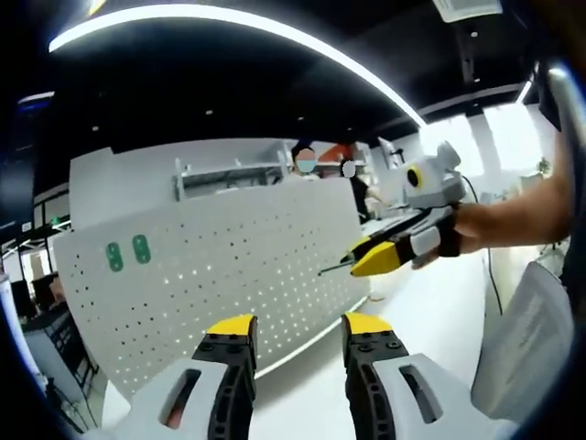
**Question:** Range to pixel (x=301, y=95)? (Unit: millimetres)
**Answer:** 2534mm.

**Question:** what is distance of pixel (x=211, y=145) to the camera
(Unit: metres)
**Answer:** 2.719m.

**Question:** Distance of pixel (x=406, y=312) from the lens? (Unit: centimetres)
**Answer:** 40.1cm.

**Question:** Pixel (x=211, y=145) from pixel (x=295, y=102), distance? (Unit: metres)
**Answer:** 1.491m.

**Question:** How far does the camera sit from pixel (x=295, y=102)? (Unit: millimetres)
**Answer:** 2648mm.

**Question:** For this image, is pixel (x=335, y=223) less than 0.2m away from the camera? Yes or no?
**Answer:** No.

